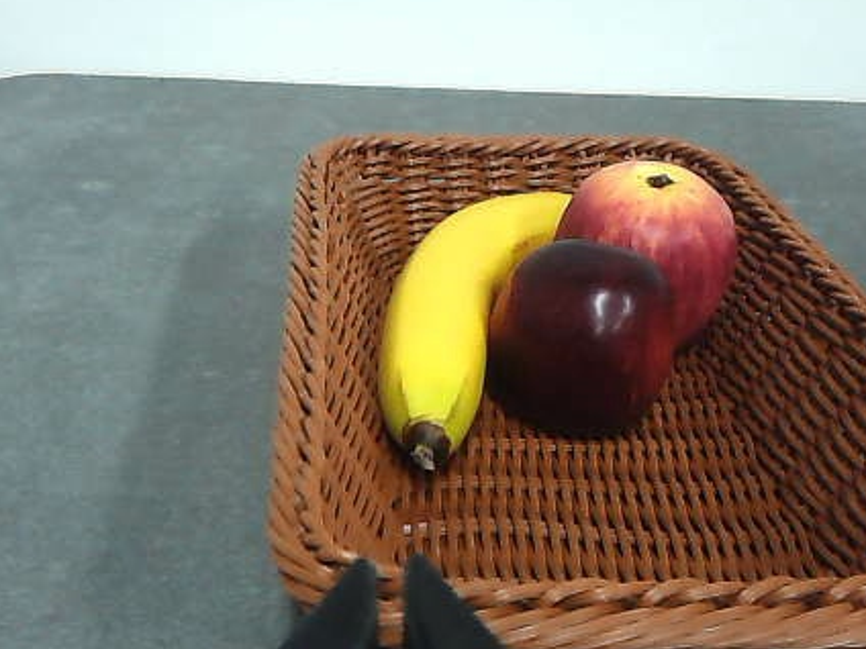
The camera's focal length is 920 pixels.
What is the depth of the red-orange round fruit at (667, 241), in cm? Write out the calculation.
Real size ≈ 6.7 cm
Opposite edges: (596, 175), (723, 293)
Apparent size = sqrt((723 - 596)^2 + (293 - 175)^2) = 173 px
Depth = focal length * real size / apparent size = 920 * 6.7 / 173 = 35.6 cm
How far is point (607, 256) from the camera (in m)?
0.318
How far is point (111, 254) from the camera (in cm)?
46.9
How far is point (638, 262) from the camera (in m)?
0.321
